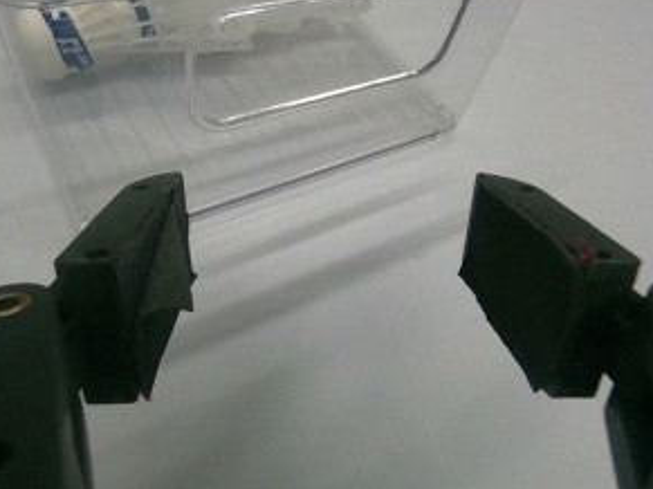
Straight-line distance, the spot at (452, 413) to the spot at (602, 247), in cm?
7.8 centimeters.
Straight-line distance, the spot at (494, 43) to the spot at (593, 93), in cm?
5.5 centimeters.
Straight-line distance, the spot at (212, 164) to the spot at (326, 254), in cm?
5.3 centimeters.
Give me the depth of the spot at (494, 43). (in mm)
256 millimeters.
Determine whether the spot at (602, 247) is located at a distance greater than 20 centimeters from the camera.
No.
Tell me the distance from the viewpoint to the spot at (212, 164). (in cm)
17.2 centimeters.
